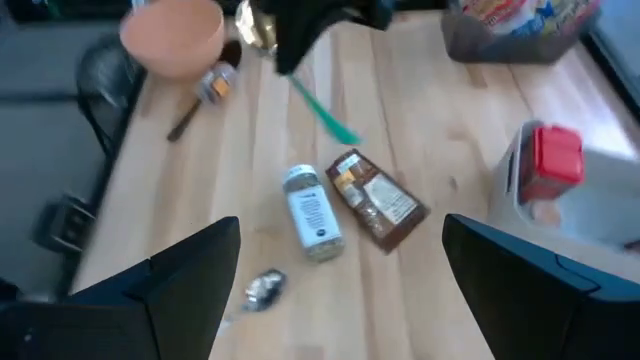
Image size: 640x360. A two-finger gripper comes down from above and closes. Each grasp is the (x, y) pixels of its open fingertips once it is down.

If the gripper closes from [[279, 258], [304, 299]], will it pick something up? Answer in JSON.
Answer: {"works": false, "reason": "slips"}

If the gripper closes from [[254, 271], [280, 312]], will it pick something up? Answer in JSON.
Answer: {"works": true}

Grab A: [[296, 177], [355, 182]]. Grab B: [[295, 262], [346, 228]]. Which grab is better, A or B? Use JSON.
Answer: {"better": "B", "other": "finger_hits_object"}

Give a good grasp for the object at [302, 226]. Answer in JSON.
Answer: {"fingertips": [[284, 225], [336, 208]]}

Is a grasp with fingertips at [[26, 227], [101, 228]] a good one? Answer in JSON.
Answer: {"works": true}

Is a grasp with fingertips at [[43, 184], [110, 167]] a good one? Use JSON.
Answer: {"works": false, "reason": "misses"}

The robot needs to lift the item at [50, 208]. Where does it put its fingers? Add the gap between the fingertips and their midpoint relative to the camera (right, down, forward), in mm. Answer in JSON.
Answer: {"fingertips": [[29, 221], [104, 222]], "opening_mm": 90, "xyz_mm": [-290, 51, 372]}

